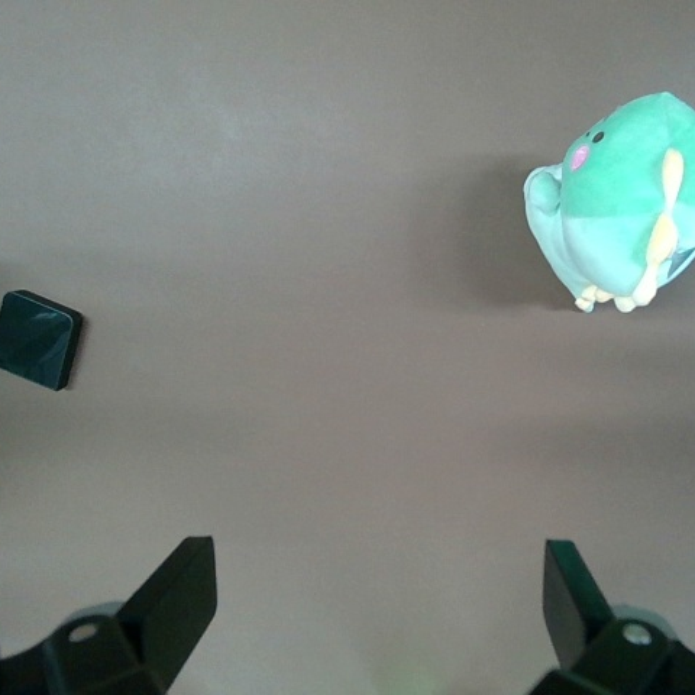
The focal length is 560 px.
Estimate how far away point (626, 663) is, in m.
0.097
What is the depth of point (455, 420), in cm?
56.3
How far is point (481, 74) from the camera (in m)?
0.489
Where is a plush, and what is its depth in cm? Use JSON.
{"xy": [632, 203], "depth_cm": 34.0}
